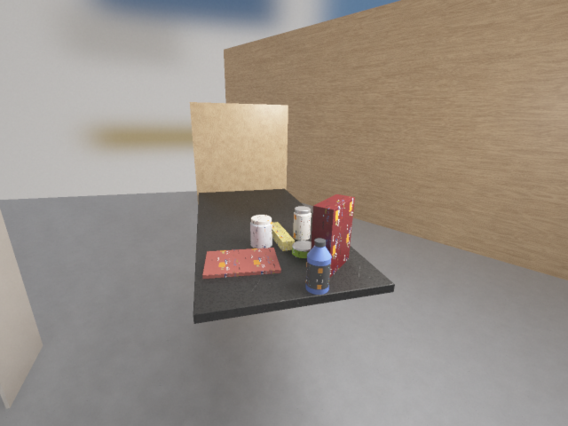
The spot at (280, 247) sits 1.05 meters from the camera.
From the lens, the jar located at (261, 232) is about 1.01 meters away.
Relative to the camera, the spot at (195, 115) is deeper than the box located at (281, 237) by 0.61 meters.
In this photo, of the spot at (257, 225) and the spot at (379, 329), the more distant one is the spot at (379, 329).
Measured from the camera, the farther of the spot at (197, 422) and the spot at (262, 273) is the spot at (197, 422).
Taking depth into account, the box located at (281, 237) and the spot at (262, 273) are 0.22 meters apart.
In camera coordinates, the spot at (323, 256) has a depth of 0.75 meters.
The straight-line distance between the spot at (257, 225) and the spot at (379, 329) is 1.32 meters.
